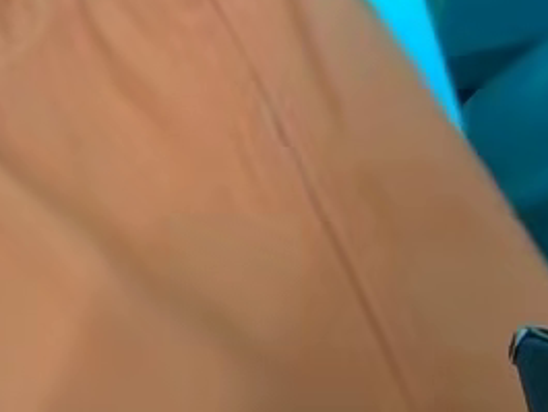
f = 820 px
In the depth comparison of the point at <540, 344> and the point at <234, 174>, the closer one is the point at <540, 344>.
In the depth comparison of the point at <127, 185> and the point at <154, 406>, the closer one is the point at <154, 406>.
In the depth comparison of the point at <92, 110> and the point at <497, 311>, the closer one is the point at <497, 311>.
